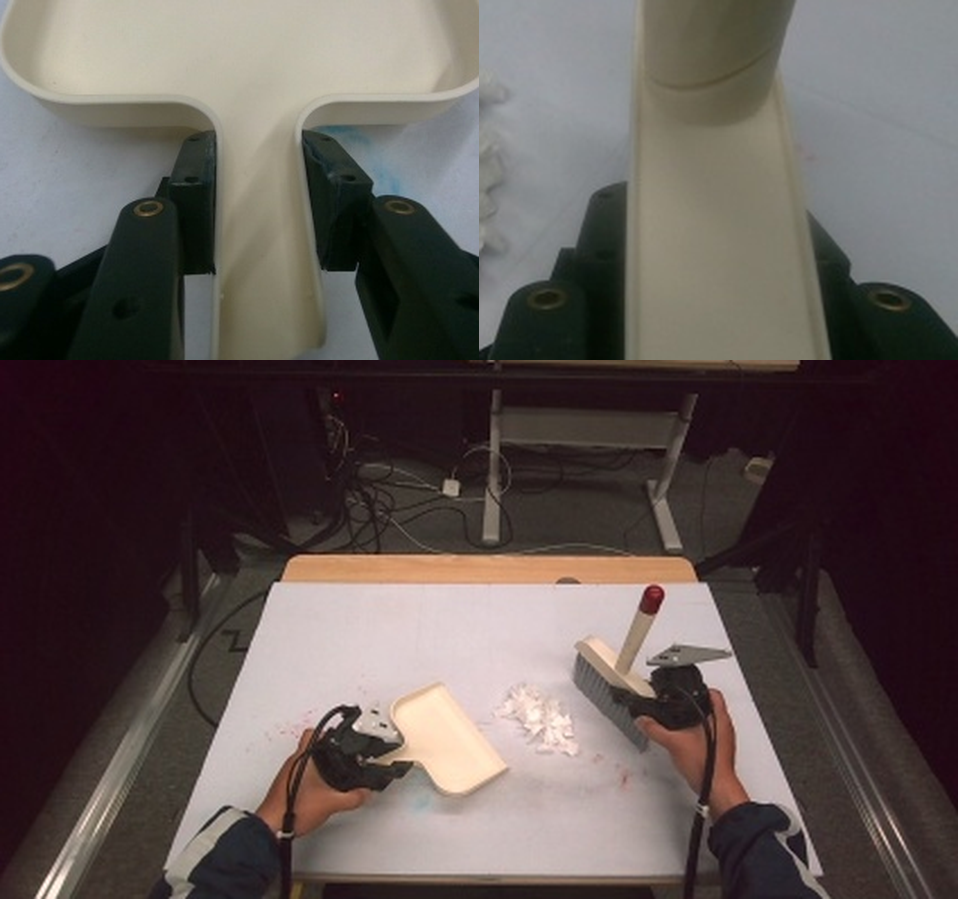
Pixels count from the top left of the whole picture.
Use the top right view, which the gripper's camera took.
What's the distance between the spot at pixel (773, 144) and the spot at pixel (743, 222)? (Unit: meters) 0.021 meters.
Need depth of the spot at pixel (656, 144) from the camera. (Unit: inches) 3.8 inches.
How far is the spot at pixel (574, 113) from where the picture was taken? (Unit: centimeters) 19.7 centimeters.
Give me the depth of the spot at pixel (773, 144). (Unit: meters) 0.100 meters.
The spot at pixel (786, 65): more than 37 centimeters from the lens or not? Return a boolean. False
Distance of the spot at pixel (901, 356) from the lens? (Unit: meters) 0.063 meters.
